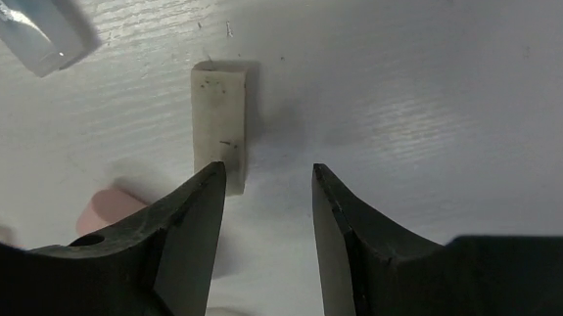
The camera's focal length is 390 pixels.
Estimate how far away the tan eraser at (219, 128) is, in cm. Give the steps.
True size ≈ 2.0 cm
Edge pixels: (193, 128), (245, 128)
Size in the image = 245 - 193 = 52 px
Distance from the camera = focal length * true size / size in the image = 390 * 2.0 / 52 = 15.0 cm
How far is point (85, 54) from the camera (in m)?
0.149
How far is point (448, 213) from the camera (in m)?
0.174
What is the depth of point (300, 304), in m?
0.197
